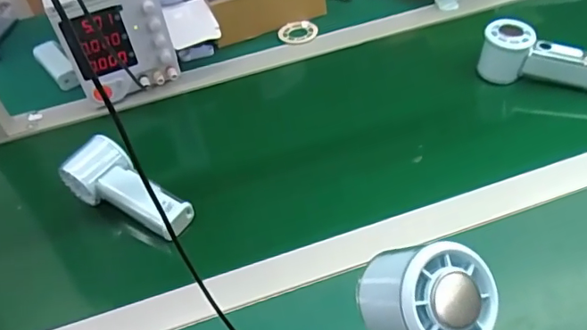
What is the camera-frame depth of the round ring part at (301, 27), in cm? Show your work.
Edge pixels: (277, 36), (318, 29)
True size across the line of sight ≈ 6.2 cm
Size in the image = √((318 - 277)² + (36 - 29)²) = 42 px
Focal length ≈ 510 px
Depth = focal length · true size / size in the image = 510 · 6.2 / 42 = 75.3 cm
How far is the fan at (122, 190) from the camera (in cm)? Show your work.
Edge pixels: (75, 151), (178, 235)
True size across the line of sight ≈ 13.8 cm
Size in the image = √((178 - 75)² + (235 - 151)²) = 133 px
Depth = focal length · true size / size in the image = 510 · 13.8 / 133 = 52.9 cm
